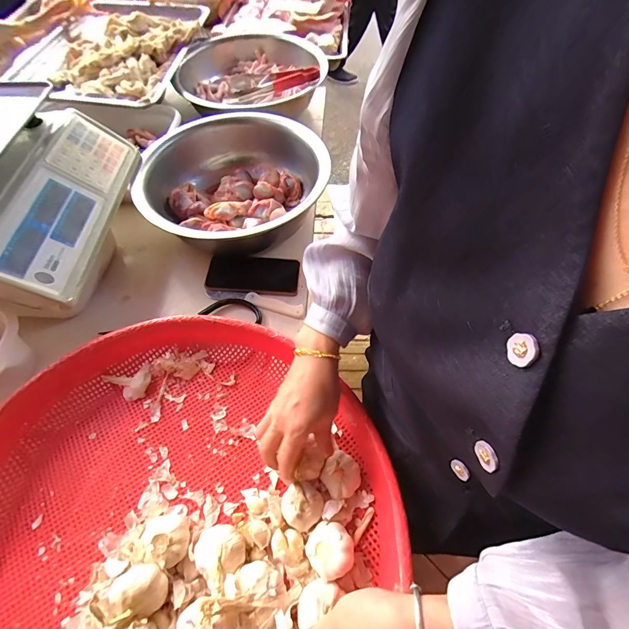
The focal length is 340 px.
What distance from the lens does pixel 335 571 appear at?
1.168 feet

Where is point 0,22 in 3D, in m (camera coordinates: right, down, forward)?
(-0.759, -0.705, 0.820)

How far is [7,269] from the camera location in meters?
0.413

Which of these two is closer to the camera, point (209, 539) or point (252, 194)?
point (209, 539)

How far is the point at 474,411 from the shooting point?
20.1 cm

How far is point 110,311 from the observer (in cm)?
58.0

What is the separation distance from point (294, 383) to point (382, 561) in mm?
219

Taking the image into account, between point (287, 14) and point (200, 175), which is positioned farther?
point (287, 14)

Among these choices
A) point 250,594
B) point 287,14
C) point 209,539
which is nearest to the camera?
point 250,594

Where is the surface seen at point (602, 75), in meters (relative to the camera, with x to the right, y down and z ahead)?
(0.115, -0.096, 0.136)

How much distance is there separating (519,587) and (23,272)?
598 mm

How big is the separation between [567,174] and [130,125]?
2.789 feet

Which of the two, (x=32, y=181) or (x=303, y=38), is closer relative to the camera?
(x=32, y=181)

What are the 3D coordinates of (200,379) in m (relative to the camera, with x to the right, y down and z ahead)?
(-0.166, 0.095, 0.495)

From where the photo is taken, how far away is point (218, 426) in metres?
0.461

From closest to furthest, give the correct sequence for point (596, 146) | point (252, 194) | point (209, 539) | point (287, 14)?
point (596, 146), point (209, 539), point (252, 194), point (287, 14)

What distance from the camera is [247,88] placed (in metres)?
0.795

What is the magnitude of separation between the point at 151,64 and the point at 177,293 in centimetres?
55.8

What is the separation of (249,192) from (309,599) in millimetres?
652

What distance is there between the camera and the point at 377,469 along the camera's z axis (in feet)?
1.324

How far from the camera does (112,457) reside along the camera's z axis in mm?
444

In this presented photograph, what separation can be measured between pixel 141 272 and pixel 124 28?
2.166 ft

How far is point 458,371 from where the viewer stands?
0.207 metres
